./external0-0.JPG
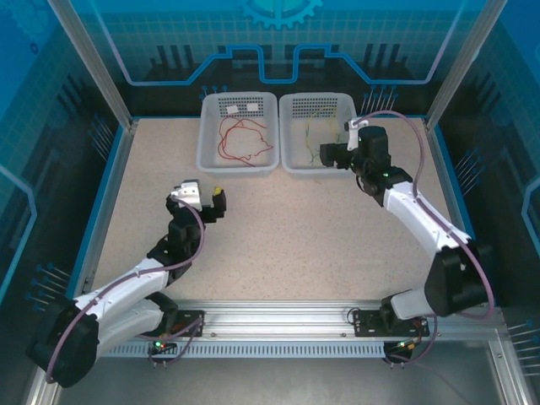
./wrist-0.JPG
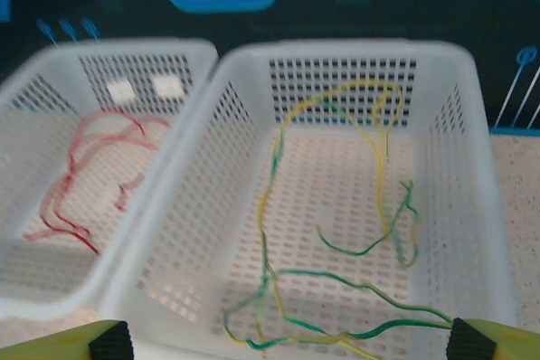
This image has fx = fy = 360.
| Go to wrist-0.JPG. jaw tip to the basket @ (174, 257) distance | 237 mm. |
